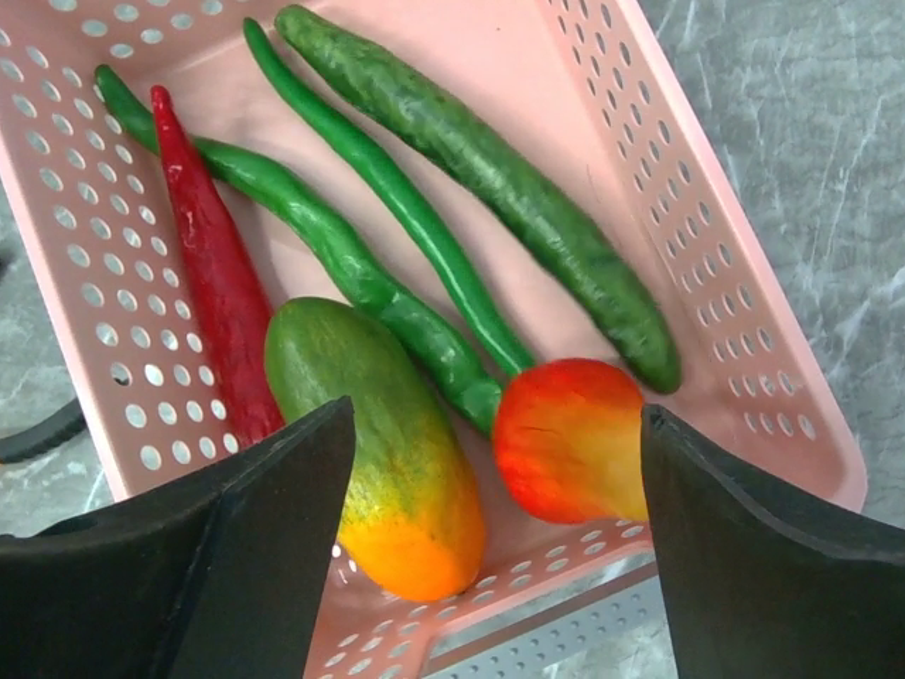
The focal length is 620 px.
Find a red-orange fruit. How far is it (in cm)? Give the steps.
Location: (571, 439)
Edge pixels: (566, 360), (572, 524)
Span in pixels = sqrt((572 - 566)**2 + (524 - 360)**2) = 164 px
True span ~ 5.3 cm
Distance = focal length * true span / span in pixels = 620 * 5.3 / 164 = 20.0 cm
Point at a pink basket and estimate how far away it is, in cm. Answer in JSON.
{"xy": [699, 255], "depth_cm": 21.7}
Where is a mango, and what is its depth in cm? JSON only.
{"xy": [396, 454], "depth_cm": 20.3}
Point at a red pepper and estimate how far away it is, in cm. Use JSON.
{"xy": [218, 283], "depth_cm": 25.3}
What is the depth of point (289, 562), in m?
0.106
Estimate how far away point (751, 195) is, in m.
0.267
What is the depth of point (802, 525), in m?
0.074
